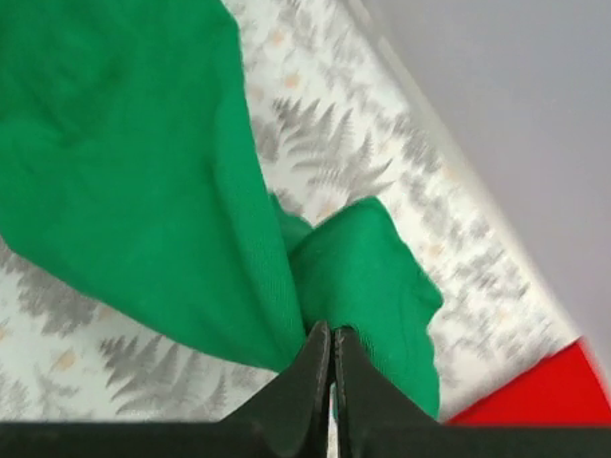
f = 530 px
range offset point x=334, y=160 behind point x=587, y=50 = 14.6 cm
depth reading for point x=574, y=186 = 48.5 cm
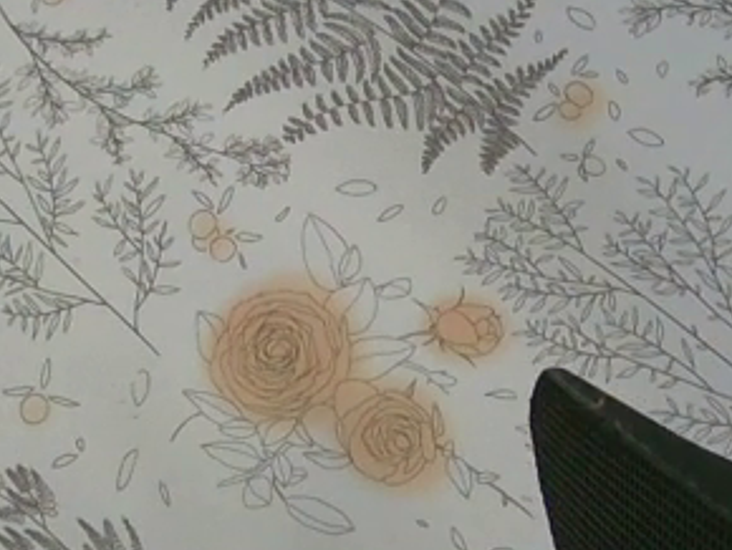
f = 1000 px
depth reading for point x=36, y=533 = 28.5 cm
